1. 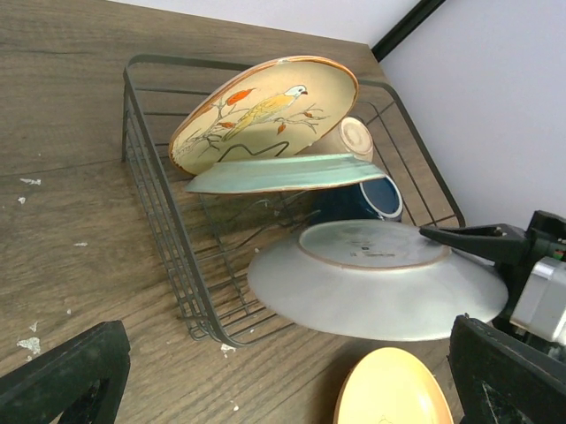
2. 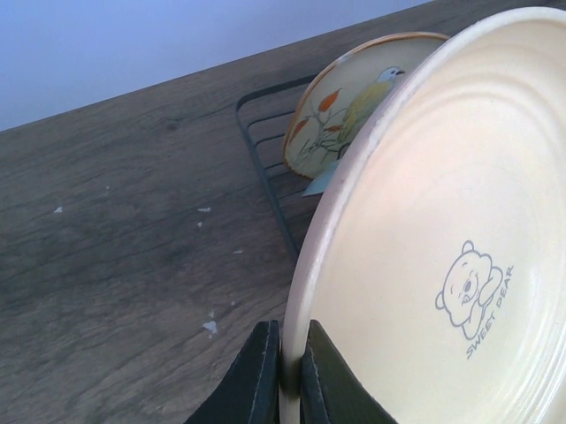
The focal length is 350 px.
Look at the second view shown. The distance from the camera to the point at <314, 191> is 31 cm.
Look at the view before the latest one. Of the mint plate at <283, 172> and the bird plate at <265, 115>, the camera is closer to the mint plate.
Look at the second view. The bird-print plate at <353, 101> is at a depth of 34 cm.
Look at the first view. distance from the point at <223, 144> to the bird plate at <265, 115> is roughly 6 cm
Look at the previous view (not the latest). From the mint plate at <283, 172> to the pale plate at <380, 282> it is 11 cm.
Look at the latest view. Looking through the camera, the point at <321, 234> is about 7 cm away.
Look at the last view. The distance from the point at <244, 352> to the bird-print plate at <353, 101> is 31 cm.
